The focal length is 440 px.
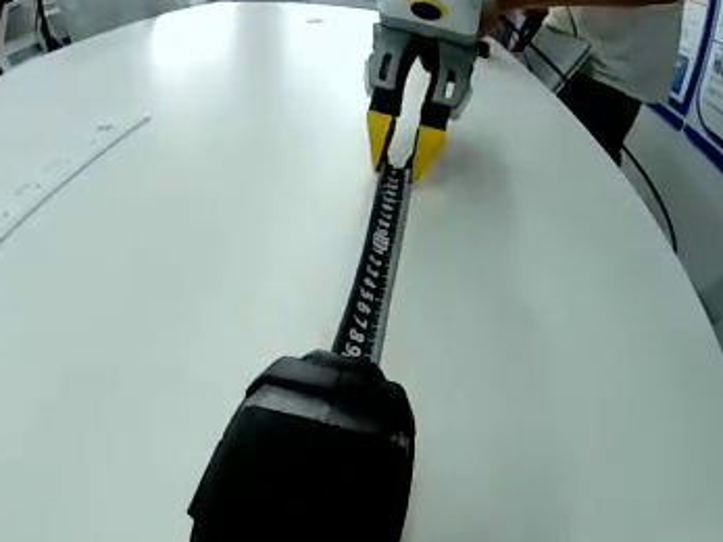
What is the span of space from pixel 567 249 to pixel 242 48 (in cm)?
65.0

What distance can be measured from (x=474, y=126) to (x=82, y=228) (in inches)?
17.01

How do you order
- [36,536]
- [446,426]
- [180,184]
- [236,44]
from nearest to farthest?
[36,536], [446,426], [180,184], [236,44]

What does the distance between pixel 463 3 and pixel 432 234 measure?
17.6 centimetres

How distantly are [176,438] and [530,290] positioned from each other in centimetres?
22.4

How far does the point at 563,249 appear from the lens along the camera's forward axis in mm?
322

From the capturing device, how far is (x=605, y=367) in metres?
0.232

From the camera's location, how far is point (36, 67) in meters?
0.685

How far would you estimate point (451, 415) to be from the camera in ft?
0.621

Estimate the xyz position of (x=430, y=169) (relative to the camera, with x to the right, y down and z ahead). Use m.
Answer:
(0.061, -0.090, 0.379)

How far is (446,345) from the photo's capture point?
22.3cm

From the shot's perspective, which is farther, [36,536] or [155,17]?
[155,17]

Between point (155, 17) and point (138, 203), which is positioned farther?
point (155, 17)

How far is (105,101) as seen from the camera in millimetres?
466

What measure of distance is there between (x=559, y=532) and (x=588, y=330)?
139mm

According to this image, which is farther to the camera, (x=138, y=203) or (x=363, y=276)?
(x=138, y=203)

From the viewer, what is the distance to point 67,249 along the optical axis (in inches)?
9.41

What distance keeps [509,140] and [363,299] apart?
1.195ft

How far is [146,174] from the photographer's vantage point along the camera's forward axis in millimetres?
319

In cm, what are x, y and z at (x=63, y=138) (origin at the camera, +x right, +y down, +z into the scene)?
(-30.0, -15.7, 37.4)

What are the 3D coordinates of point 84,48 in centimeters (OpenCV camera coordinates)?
(-60.2, -56.0, 79.2)

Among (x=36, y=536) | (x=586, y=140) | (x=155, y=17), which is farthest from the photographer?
(x=155, y=17)

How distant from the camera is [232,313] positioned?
8.49 inches
